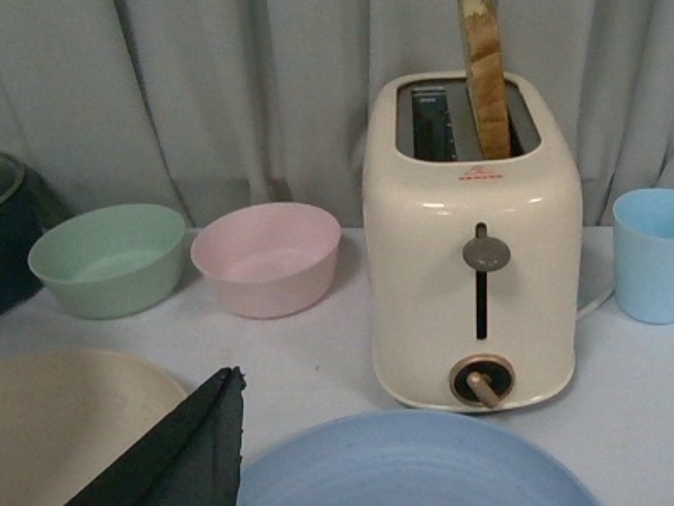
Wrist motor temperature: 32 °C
<question>does the gripper need to shift right to line up with the cream-beige plate at [12, 450]
Return a boolean.</question>
<answer>false</answer>
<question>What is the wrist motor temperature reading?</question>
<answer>32 °C</answer>
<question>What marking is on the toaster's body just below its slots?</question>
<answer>There is a small red printed mark on the body just below the slots.</answer>
<question>In the gripper's own coordinates, how far up or down is the cream-beige plate at [12, 450] from its approach axis (inches)? Use a full sentence.</question>
<answer>From the hand camera's perspective, the cream-beige plate at [12, 450] is offset from the gripper centerline by 10.3 inches down.</answer>
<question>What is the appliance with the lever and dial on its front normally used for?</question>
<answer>It is a toaster, normally used for browning slices of bread.</answer>
<question>Estimate the distance between the camera and the cream-beige plate at [12, 450]. I need it in inches. Use a full sentence.</question>
<answer>The cream-beige plate at [12, 450] has a depth from the camera of 16.4 inches.</answer>
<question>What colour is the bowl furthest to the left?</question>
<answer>The bowl furthest to the left is pale green.</answer>
